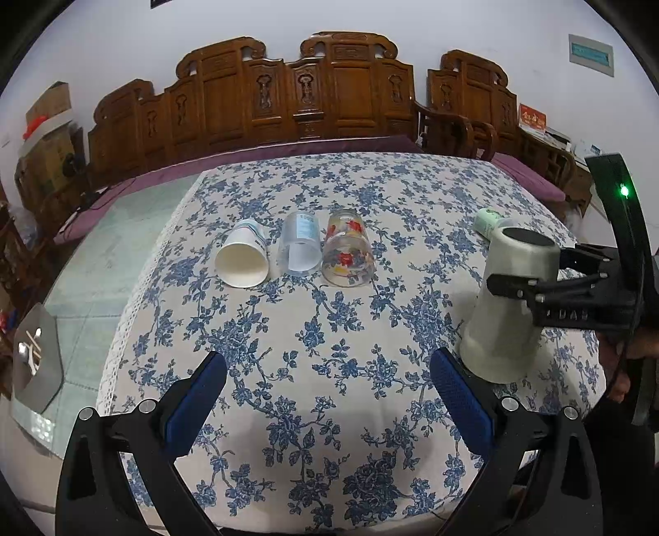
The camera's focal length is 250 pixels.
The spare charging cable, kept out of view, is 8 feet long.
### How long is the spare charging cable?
8 feet

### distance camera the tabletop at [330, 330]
282 millimetres

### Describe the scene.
A table covered with a floral cloth stands in a room with carved wooden seating along a white wall. Three cups lie on their sides on the cloth, and a pale pitcher-like container is at the right. Black gripper jaws with blue pads are at the bottom, and a hand holds another black device on the right.

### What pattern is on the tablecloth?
Blue flowers on white

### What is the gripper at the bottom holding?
The gripper at the bottom is open and holding nothing.

